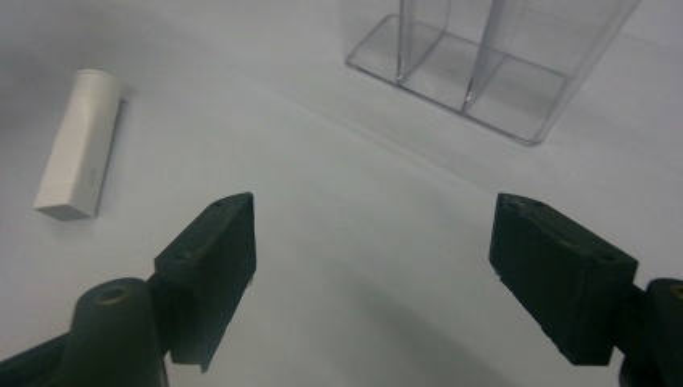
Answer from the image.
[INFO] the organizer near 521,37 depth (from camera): 6.3 inches
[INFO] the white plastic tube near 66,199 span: 3.6 inches
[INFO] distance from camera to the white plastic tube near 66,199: 6.8 inches
